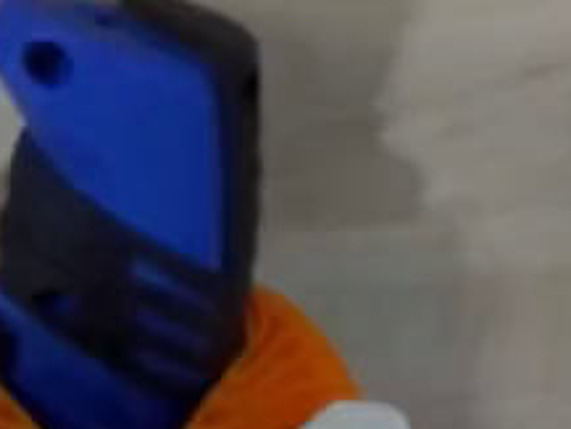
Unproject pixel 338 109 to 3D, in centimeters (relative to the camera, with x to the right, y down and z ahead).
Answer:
(1.1, -2.3, 21.6)

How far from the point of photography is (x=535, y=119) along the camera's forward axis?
0.23 metres

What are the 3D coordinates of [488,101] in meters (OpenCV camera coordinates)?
(0.043, -0.025, 0.226)

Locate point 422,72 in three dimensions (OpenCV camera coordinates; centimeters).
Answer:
(2.8, -3.1, 21.9)

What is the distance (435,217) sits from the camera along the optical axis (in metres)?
0.23

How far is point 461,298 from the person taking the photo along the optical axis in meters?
0.24

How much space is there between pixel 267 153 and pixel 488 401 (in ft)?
0.30

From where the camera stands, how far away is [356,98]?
0.22 m

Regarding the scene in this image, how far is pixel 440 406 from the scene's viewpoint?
255 mm

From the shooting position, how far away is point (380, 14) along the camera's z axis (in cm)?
21.1

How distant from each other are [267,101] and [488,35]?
49 mm

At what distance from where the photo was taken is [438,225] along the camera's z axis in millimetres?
234

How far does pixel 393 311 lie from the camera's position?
24.0 cm

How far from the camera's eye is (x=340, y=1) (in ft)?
0.68
